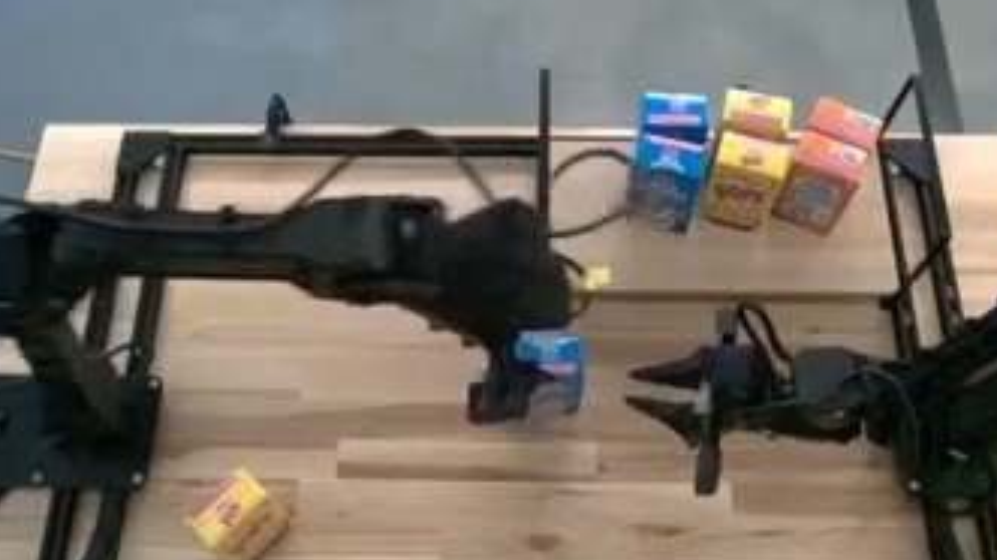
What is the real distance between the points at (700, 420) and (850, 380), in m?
0.150
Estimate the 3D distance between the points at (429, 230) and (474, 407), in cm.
16.6
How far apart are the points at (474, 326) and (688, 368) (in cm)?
24.9
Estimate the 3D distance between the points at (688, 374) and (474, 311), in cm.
26.8
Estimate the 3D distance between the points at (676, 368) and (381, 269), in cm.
36.7
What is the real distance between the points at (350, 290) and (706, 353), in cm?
39.3
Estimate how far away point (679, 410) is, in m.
0.913
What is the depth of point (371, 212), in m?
0.705
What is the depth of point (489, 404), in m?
0.793
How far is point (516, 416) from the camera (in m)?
0.788
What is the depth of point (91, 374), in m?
0.899
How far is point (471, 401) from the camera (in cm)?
80.6
